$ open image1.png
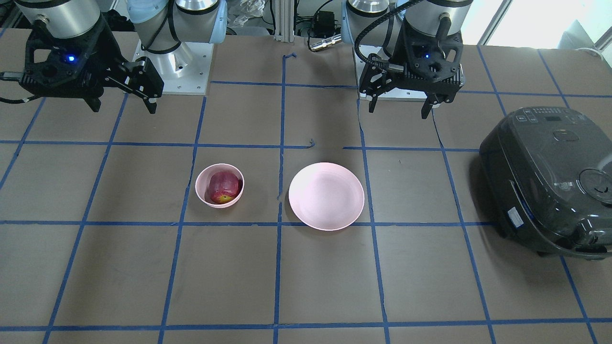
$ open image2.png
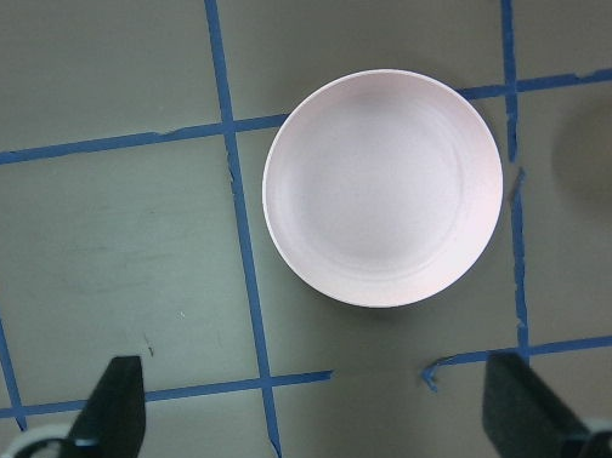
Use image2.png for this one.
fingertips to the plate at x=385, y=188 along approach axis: 339 mm
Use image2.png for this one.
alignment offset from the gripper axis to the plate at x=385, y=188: 78 mm to the right; 6 mm up
